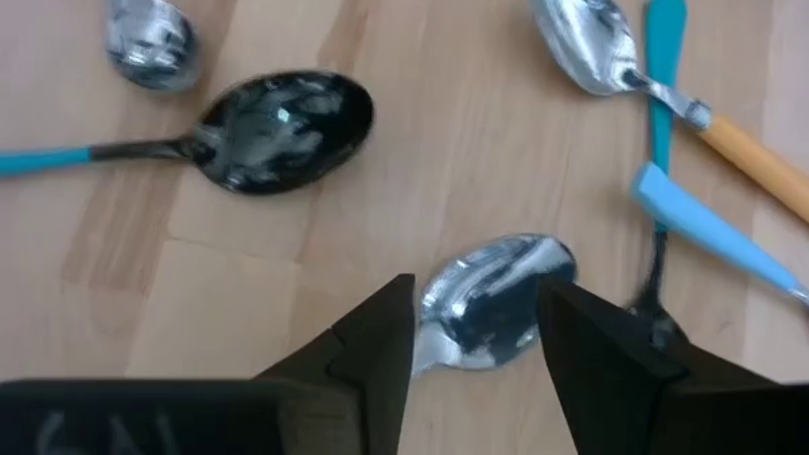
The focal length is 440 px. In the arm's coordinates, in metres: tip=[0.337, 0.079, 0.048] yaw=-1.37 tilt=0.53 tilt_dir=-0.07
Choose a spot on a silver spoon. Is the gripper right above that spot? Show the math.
Silver spoon: at (477, 315)
Where the gripper would land: (444, 287)
Gap right in the image: about 0.011 m
Gap up in the image: about -0.009 m
Image right, in the arm's axes = (cos(yaw), sin(yaw)) = (cos(-1.37), sin(-1.37)) = (0.199, -0.980)
Image up, in the arm's axes = (-sin(yaw), cos(yaw)) = (0.980, 0.199)
Move = gap right * image right + gap up * image up = 0.011 * (0.199, -0.980) + (-0.009) * (0.980, 0.199) = (-0.007, -0.013) m
New position = tip + move = (0.337, 0.079) + (-0.007, -0.013) = (0.330, 0.066) m
Length of the move = sqrt((-0.007)^2 + (-0.013)^2) = 0.015 m
Lined up (within 0.02 m)? 0.015 < 0.02, so yes
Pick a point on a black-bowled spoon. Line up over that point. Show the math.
Black-bowled spoon: at (283, 129)
Where the gripper would land: (444, 287)
Gap right in the image: about -0.054 m
Gap up in the image: about 0.050 m
Image right, in the arm's axes = (cos(yaw), sin(yaw)) = (cos(-1.37), sin(-1.37)) = (0.199, -0.980)
Image up, in the arm's axes = (-sin(yaw), cos(yaw)) = (0.980, 0.199)
Move = gap right * image right + gap up * image up = -0.054 * (0.199, -0.980) + 0.050 * (0.980, 0.199) = (0.038, 0.063) m
New position = tip + move = (0.337, 0.079) + (0.038, 0.063) = (0.375, 0.142) m
Length of the move = sqrt(0.038^2 + 0.063^2) = 0.074 m
Lined up already (within 0.02 m)? 0.074 >= 0.02, so no
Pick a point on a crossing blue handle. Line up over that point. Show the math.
Crossing blue handle: at (668, 203)
Where the gripper would land: (444, 287)
Gap right in the image: about 0.086 m
Gap up in the image: about 0.031 m
Image right, in the arm's axes = (cos(yaw), sin(yaw)) = (cos(-1.37), sin(-1.37)) = (0.199, -0.980)
Image up, in the arm's axes = (-sin(yaw), cos(yaw)) = (0.980, 0.199)
Move = gap right * image right + gap up * image up = 0.086 * (0.199, -0.980) + 0.031 * (0.980, 0.199) = (0.047, -0.078) m
New position = tip + move = (0.337, 0.079) + (0.047, -0.078) = (0.384, 0.001) m
Length of the move = sqrt(0.047^2 + (-0.078)^2) = 0.091 m
Lined up already (within 0.02 m)? 0.091 >= 0.02, so no
